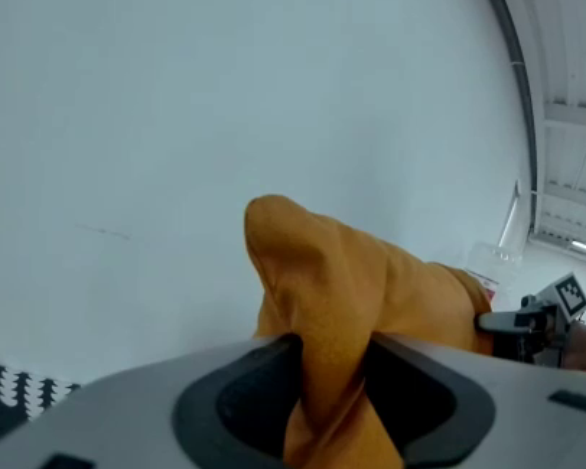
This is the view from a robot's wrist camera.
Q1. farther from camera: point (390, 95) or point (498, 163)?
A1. Point (498, 163), by depth.

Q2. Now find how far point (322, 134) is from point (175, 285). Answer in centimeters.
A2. About 40.9 centimetres.

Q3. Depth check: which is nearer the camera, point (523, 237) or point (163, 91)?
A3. I'd say point (163, 91).

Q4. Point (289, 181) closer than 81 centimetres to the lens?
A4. yes

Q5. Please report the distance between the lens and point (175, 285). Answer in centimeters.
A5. 37.9 centimetres from the camera.

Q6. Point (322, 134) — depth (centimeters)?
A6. That's 42.9 centimetres.

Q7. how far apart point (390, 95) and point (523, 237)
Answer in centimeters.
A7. About 526.5 centimetres, straight-line.

